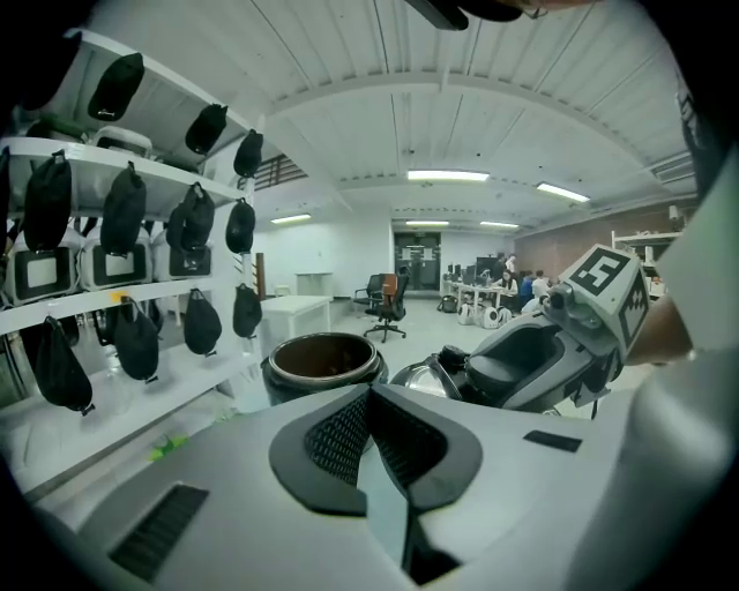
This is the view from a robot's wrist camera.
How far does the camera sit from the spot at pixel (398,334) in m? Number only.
2.91
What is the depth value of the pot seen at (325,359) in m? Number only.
0.43
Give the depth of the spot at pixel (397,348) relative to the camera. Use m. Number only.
2.39
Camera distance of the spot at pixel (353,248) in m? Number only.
4.33
